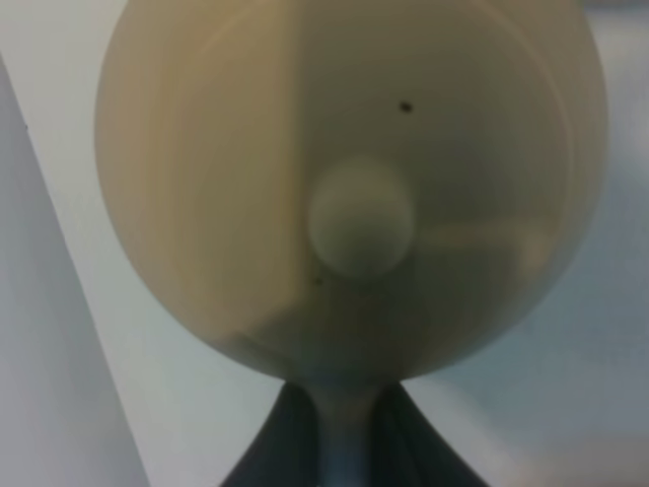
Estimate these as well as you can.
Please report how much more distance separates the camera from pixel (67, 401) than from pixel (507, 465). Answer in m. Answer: 0.118 m
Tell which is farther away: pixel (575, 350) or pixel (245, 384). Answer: Pixel (245, 384)
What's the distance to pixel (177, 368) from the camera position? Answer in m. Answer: 0.307 m
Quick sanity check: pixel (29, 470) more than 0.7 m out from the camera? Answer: No
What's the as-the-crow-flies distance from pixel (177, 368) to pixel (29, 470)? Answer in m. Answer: 0.098 m
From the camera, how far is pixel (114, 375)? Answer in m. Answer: 0.340 m
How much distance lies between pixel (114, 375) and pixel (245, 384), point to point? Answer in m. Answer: 0.102 m
